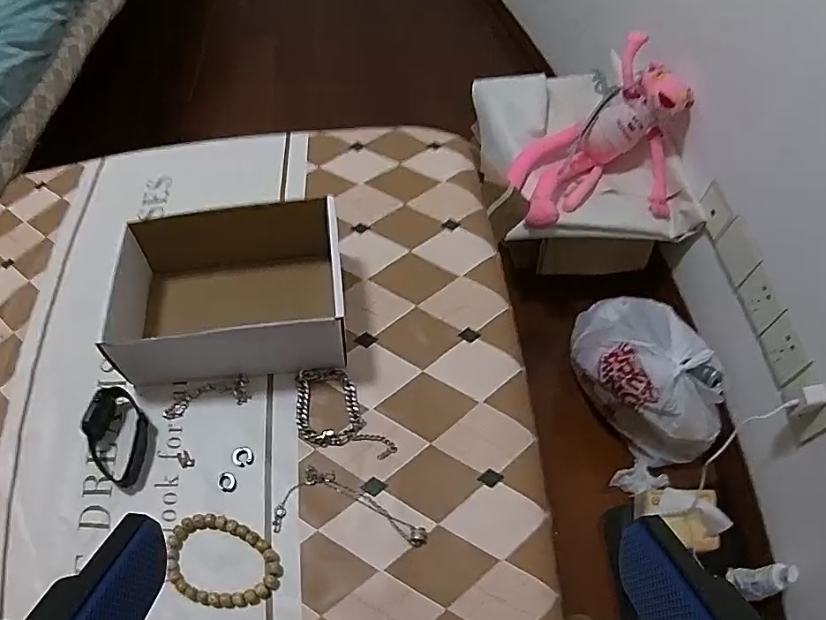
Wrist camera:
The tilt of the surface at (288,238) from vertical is 2 degrees.
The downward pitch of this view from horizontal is 56 degrees.
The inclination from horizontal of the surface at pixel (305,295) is 2 degrees.
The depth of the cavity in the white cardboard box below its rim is 2.7 inches.
